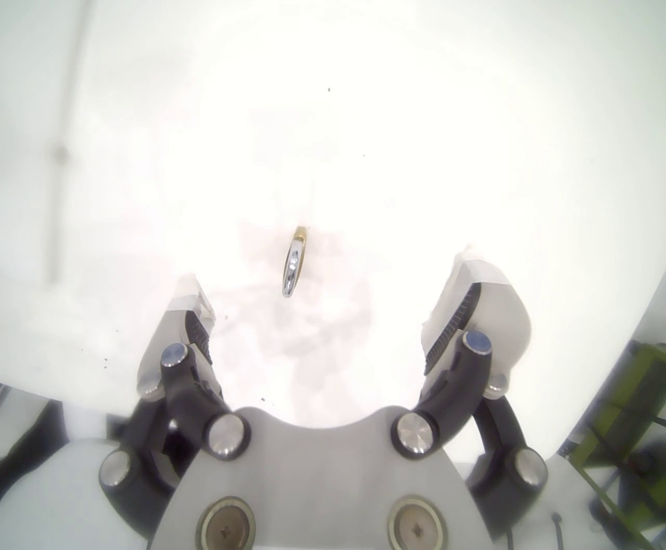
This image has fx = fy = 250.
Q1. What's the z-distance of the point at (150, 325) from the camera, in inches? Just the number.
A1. 8.4

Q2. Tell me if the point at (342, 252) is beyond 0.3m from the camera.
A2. Nope.

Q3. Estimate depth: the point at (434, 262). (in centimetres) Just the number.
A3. 21.6

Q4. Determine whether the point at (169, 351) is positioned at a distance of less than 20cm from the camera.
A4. Yep.

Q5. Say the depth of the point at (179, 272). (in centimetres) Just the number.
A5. 20.3

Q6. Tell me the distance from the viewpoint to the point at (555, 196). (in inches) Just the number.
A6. 8.1

